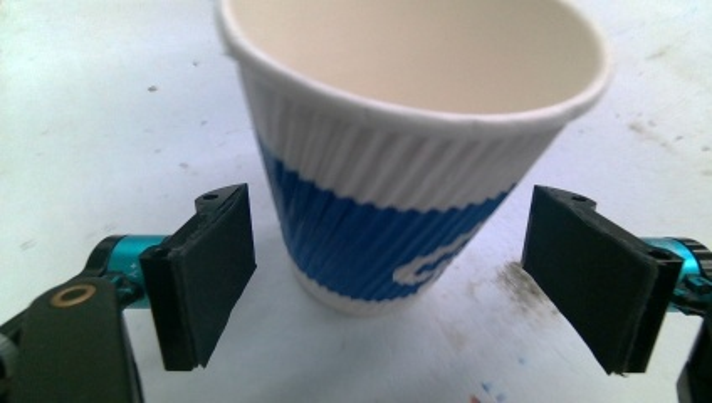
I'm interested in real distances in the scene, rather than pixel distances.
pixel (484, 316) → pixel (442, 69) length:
86 millimetres
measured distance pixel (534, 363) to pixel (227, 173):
142 millimetres
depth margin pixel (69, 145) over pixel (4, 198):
23 millimetres
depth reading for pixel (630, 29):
321 millimetres
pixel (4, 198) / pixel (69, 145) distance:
35 millimetres
